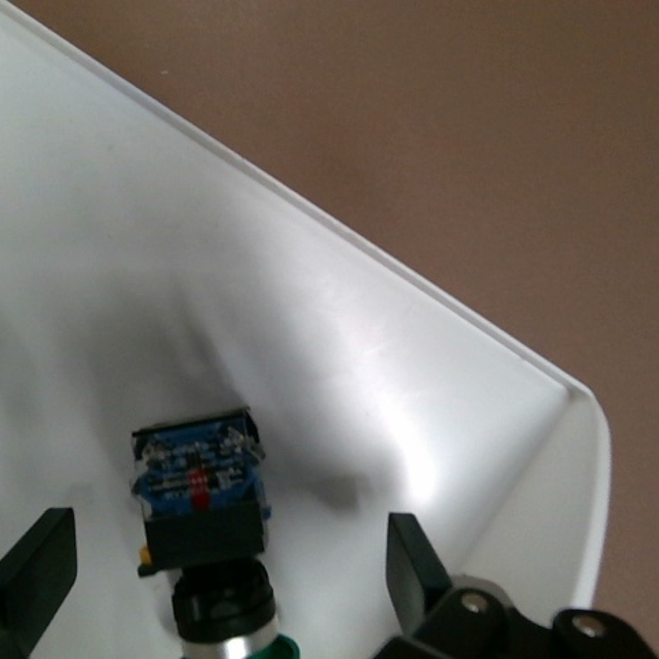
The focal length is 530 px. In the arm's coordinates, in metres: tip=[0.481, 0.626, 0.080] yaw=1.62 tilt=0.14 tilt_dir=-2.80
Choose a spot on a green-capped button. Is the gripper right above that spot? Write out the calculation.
Green-capped button: at (206, 530)
Where the gripper would land: (236, 525)
Offset right in the image ≈ -0.006 m
Offset up in the image ≈ 0.005 m
Image right, in the arm's axes = (cos(yaw), sin(yaw)) = (cos(1.62), sin(1.62)) = (-0.049, 0.999)
Image up, in the arm's axes = (-sin(yaw), cos(yaw)) = (-0.999, -0.049)
Move = offset right · image right + offset up · image up = -0.006 · (-0.049, 0.999) + 0.005 · (-0.999, -0.049) = (-0.005, -0.006) m
Target = tip + move = (0.481, 0.626) + (-0.005, -0.006) = (0.476, 0.620) m
Distance to move = √((-0.005)² + (-0.006)²) = 0.008 m
Lined up (within 0.02 m)? 0.008 < 0.02, so yes
